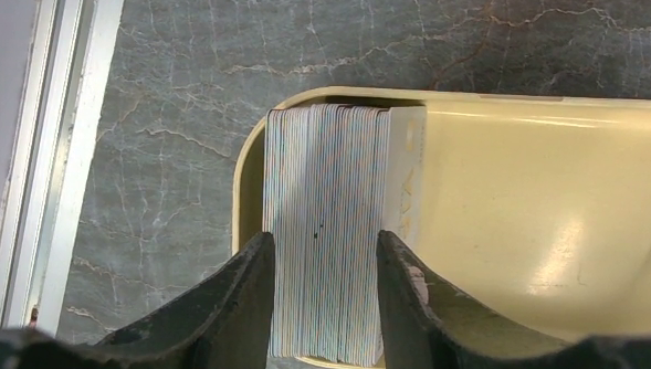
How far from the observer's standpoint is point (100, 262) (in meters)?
0.240

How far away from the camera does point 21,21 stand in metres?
0.265

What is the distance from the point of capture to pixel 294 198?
15.0 centimetres

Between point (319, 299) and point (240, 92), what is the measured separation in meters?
0.103

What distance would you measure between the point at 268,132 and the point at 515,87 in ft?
0.342

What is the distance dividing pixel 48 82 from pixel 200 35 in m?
0.110

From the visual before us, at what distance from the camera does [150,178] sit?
0.227 meters

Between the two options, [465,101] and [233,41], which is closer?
[465,101]

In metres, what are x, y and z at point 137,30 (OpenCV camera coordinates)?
(-0.085, -0.070, 0.216)

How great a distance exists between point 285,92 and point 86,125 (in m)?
0.102

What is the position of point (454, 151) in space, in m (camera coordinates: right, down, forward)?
(0.053, -0.013, 0.194)

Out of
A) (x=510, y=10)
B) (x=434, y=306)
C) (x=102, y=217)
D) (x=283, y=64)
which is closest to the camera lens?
(x=434, y=306)

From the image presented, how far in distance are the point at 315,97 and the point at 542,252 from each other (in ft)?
0.366

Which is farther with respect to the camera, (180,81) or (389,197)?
(180,81)

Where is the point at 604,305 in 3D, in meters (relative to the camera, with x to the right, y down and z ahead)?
(0.114, 0.050, 0.194)

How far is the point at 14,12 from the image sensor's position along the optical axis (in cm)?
26.0

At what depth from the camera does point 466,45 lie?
19.0 cm

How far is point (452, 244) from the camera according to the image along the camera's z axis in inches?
7.87

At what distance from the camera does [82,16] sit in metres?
0.236

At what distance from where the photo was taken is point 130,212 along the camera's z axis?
0.232 metres

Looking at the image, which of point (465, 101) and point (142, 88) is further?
point (142, 88)

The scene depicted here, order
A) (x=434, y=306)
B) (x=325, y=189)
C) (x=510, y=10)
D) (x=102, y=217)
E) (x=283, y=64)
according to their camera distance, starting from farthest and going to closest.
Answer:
(x=102, y=217)
(x=283, y=64)
(x=510, y=10)
(x=325, y=189)
(x=434, y=306)

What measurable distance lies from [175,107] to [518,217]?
15.7 cm
